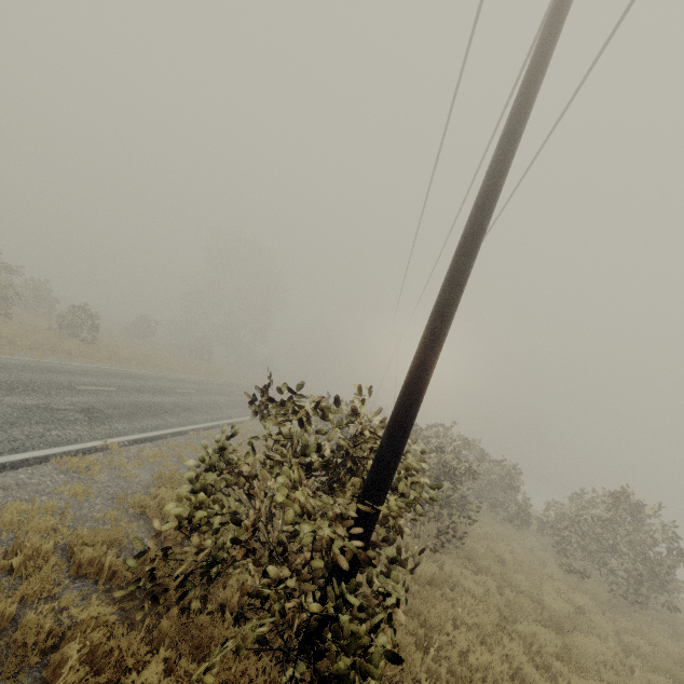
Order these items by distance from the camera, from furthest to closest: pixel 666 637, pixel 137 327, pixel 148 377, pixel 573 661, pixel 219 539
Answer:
pixel 137 327, pixel 148 377, pixel 666 637, pixel 573 661, pixel 219 539

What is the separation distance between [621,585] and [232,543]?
1410 centimetres

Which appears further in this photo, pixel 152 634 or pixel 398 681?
pixel 398 681

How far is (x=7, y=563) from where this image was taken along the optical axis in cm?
422

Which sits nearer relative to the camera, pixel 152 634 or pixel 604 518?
pixel 152 634

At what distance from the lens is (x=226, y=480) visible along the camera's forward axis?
15.3 ft

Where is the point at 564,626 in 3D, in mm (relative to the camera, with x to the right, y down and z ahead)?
(4968, 6339, 7677)

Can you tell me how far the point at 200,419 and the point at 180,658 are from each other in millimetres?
10908

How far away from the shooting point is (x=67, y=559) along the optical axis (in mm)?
4801

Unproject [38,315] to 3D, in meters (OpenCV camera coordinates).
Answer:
(-22.78, -1.98, 25.98)

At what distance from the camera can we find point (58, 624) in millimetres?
3901

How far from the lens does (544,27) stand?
169 inches

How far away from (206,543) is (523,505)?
16.4 meters

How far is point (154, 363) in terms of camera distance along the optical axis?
2475 centimetres

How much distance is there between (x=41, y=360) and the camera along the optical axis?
14.0 metres

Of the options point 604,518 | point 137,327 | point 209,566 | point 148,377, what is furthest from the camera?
point 137,327

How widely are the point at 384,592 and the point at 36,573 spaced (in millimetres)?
4194

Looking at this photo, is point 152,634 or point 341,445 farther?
point 152,634
